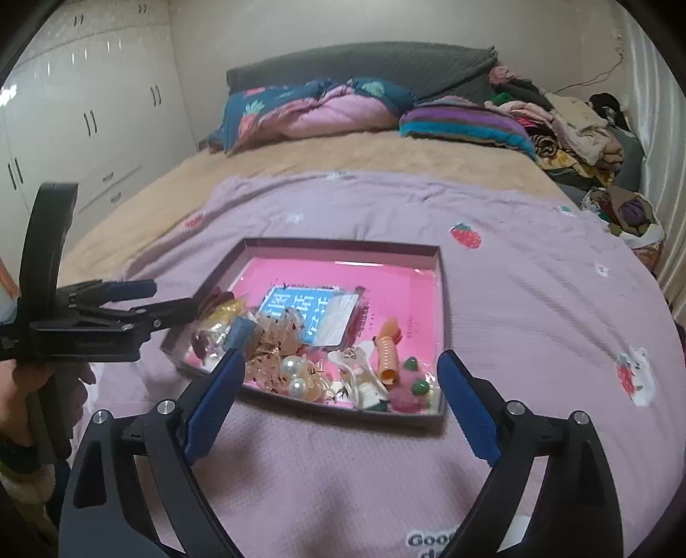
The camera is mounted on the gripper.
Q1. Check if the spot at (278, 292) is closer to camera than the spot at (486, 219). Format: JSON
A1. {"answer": true}

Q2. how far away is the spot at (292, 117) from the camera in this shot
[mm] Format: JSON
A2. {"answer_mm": 1057}

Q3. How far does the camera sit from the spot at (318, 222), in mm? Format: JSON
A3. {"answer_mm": 464}

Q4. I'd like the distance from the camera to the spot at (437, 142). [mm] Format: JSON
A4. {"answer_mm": 895}

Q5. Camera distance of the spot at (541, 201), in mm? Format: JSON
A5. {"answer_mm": 480}

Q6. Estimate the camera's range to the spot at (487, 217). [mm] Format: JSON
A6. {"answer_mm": 431}

